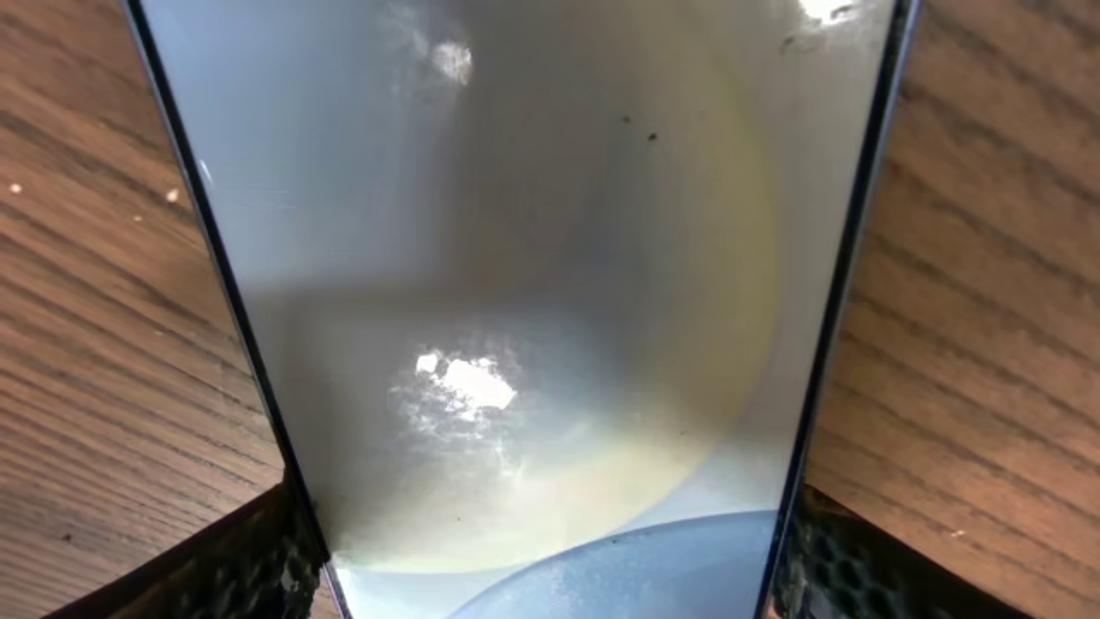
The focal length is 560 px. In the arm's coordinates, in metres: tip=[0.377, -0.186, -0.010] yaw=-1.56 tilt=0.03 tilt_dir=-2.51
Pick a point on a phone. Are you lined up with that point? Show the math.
Phone: at (533, 189)
Spot straight below the gripper: (545, 508)
Gap right in the image ≈ -0.001 m
Gap up in the image ≈ 0.055 m
Image right, in the arm's axes = (cos(yaw), sin(yaw)) = (cos(-1.56), sin(-1.56)) = (0.011, -1.000)
Image up, in the arm's axes = (-sin(yaw), cos(yaw)) = (1.000, 0.011)
Move = gap right · image right + gap up · image up = -0.001 · (0.011, -1.000) + 0.055 · (1.000, 0.011) = (0.055, 0.002) m
Target = tip + move = (0.377, -0.186) + (0.055, 0.002) = (0.432, -0.184) m
Distance to move = √(0.055² + 0.002²) = 0.055 m
Lined up (within 0.02 m)? 0.055 ≥ 0.02, so no
